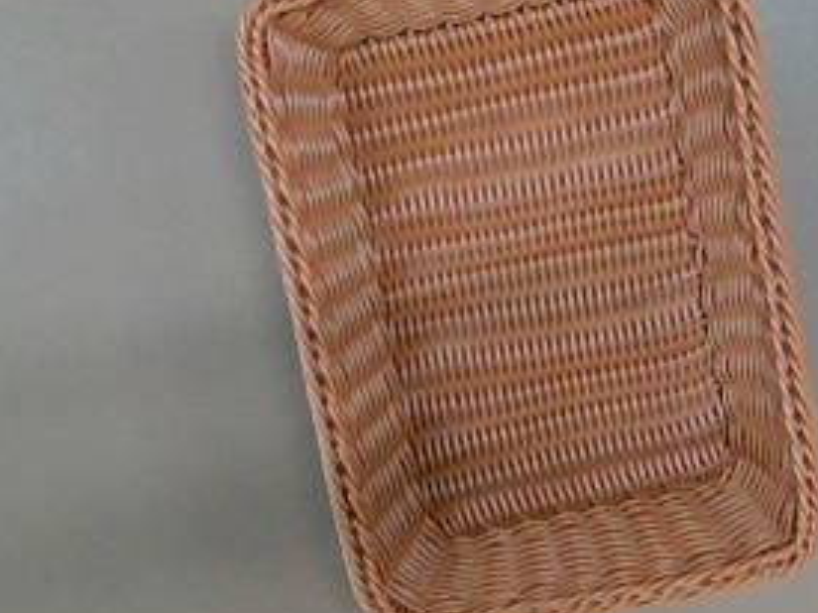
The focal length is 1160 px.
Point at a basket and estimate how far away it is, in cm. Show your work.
Location: (507, 123)
Endpoints: (295, 322), (779, 226)
Span in pixels = √((779 - 295)² + (322 - 226)²) = 493 px
Physical span ≈ 24.2 cm
Depth = focal length × physical span / span in pixels = 1160 × 24.2 / 493 = 56.9 cm
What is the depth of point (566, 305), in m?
0.623
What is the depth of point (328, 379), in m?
0.575
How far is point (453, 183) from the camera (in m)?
0.614
